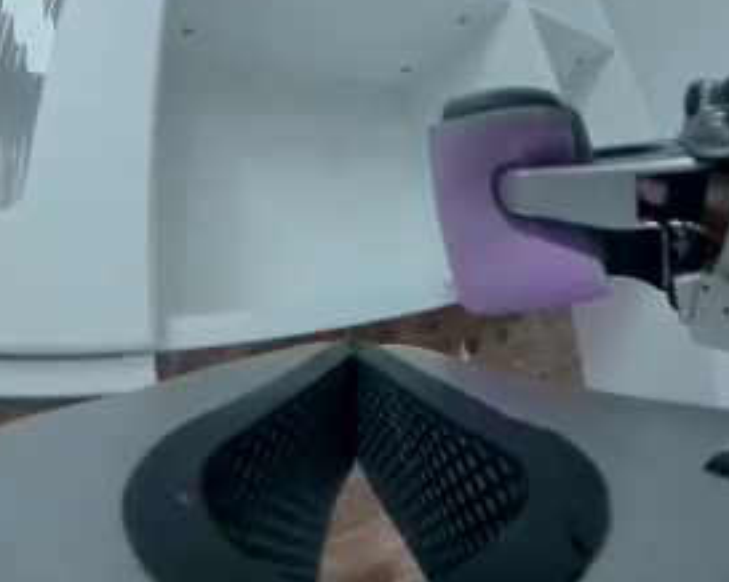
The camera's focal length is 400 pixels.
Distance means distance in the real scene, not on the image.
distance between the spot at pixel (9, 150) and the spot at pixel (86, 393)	11.8 cm
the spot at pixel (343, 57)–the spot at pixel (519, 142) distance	38.4 cm
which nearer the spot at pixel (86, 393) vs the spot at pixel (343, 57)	the spot at pixel (86, 393)
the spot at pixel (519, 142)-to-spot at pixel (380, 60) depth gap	30.3 cm
